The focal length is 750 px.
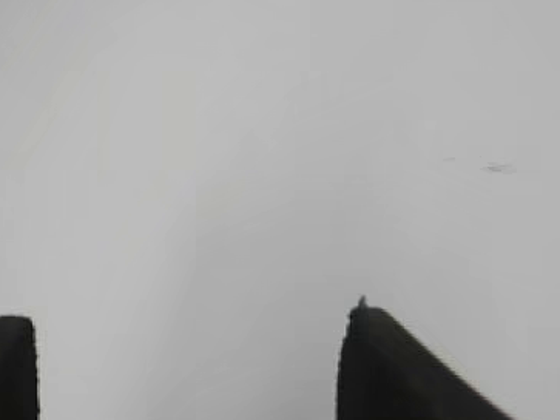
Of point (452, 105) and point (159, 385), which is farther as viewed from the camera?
point (452, 105)

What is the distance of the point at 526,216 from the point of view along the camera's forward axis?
1.029ft

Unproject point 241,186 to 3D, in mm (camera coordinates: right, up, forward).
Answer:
(-15, 10, 302)

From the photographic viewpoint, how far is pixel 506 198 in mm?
316

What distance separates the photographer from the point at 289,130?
0.316m

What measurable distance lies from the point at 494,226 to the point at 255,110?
10.6 cm

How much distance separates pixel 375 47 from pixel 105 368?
18.0 cm

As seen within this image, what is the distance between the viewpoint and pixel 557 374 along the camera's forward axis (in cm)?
28.9

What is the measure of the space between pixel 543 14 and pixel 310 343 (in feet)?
0.623

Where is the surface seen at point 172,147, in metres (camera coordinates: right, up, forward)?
(-0.044, 0.025, 0.305)

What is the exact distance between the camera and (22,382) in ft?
0.343

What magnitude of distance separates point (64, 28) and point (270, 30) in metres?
0.090

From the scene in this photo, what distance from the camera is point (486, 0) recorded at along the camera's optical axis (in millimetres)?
357

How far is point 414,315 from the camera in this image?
290mm

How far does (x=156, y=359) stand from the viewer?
269mm

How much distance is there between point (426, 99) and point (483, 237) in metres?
0.064

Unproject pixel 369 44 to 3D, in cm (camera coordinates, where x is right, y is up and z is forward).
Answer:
(3.9, 7.3, 33.9)

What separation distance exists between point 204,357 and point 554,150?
0.556ft

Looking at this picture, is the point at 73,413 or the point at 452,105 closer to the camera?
the point at 73,413

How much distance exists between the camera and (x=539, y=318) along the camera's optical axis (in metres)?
0.296
